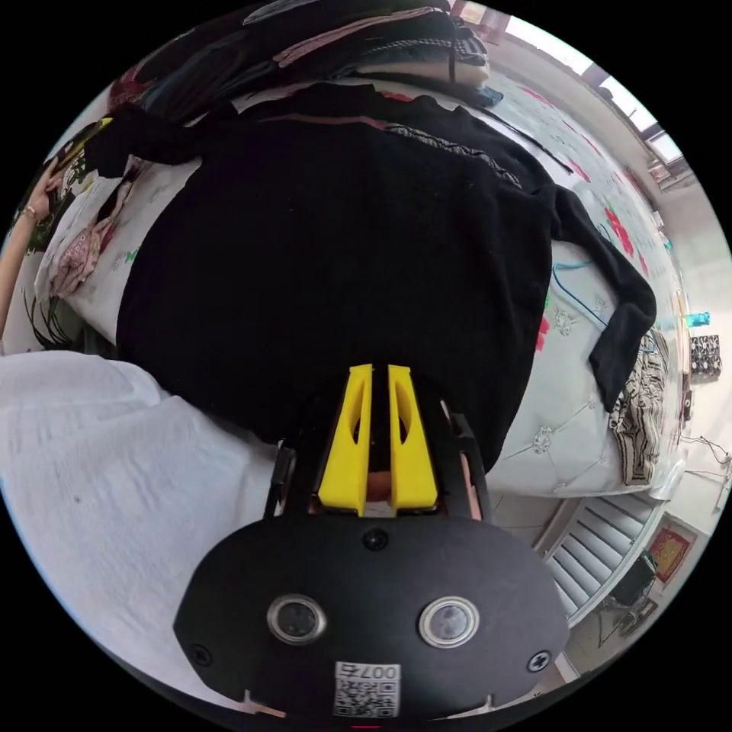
Comparing how far the spot at x=551, y=338 and the spot at x=403, y=526 are from the camera, the farther is the spot at x=551, y=338.
The 3D distance between the spot at x=403, y=526 and the spot at x=551, y=338 comes to 28.1 cm.
As far as I can tell, the spot at x=538, y=452 is 19.7 cm from the camera.
From where the picture was taken, the spot at x=554, y=345 is about 19.9 cm away.
The range from the camera to the spot at x=510, y=475 is 20.3 cm.
